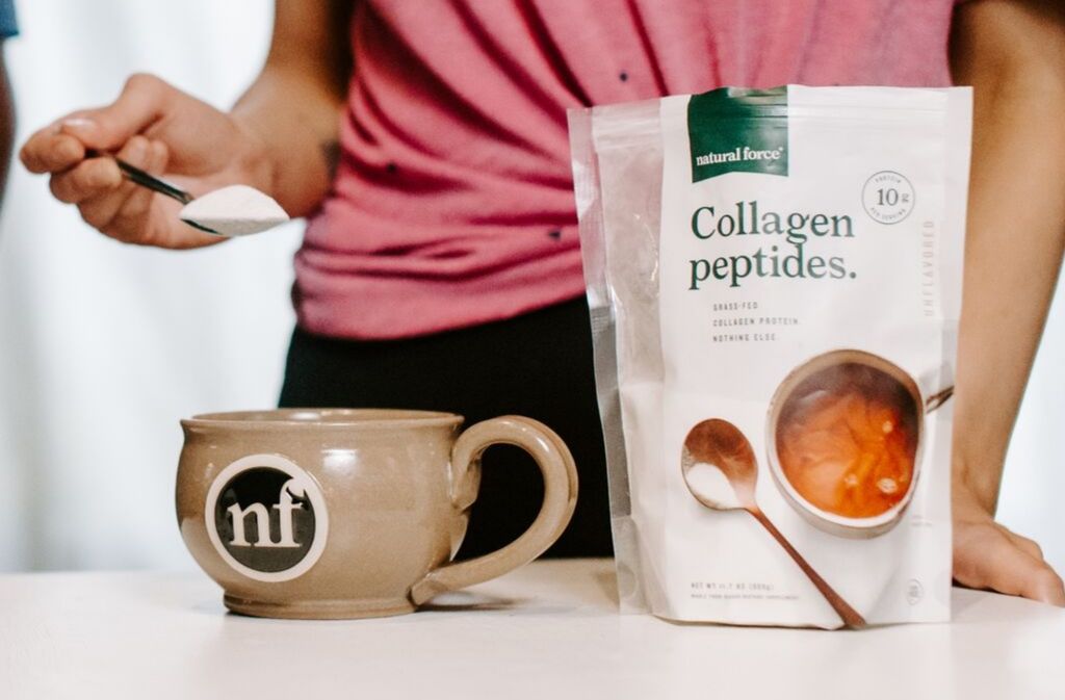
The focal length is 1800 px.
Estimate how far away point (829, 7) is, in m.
0.99
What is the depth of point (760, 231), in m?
0.75
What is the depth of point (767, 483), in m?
0.73
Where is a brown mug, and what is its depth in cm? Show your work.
Pixel: (349, 506)
Opposite edges: (180, 515), (576, 495)
Span in the image = √((576 - 180)² + (515 - 495)²) = 397 px
True span ≈ 16.6 cm
Distance from the camera = focal length × true span / span in the image = 1800 × 16.6 / 397 = 75.3 cm
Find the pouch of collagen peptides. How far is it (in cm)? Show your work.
Pixel: (779, 345)
Opposite edges: (770, 89), (787, 622)
Span in the image = √((787 - 770)² + (622 - 89)²) = 533 px
True span ≈ 22.2 cm
Distance from the camera = focal length × true span / span in the image = 1800 × 22.2 / 533 = 75.0 cm
